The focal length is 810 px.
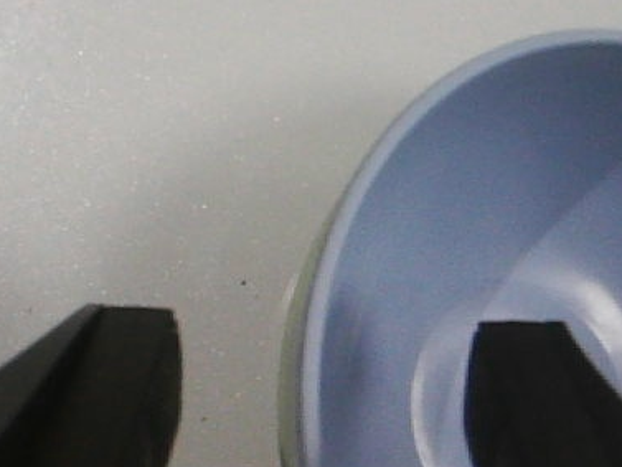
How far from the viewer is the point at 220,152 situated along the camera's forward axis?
0.209 metres

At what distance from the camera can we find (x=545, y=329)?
4.23 inches

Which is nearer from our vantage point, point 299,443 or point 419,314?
point 299,443

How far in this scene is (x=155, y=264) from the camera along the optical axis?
202 millimetres

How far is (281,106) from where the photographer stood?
212 mm

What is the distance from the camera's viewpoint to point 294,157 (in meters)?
0.210

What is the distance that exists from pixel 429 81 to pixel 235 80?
5.3 centimetres

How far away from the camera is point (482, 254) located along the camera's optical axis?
18.4cm

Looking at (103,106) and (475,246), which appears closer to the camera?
(475,246)

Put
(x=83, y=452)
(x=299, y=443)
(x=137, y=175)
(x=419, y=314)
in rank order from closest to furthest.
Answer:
(x=83, y=452) → (x=299, y=443) → (x=419, y=314) → (x=137, y=175)

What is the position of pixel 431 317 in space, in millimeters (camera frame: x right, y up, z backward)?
(27, -19, -181)

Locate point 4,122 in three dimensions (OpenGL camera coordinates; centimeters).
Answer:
(-7.7, 2.8, -20.6)

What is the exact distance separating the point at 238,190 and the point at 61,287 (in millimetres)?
49

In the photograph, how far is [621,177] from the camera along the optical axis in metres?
0.183

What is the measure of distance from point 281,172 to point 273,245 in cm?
1.9

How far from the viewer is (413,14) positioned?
8.68 inches

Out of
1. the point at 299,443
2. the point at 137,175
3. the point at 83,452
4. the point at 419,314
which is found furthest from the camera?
the point at 137,175

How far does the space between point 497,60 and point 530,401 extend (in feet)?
0.226

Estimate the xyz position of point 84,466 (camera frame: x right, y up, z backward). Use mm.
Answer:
(-22, -23, -83)

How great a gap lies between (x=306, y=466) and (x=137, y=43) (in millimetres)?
135

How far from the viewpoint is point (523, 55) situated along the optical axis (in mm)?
144

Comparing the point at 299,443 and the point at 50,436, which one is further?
the point at 299,443

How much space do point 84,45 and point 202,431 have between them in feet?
0.336
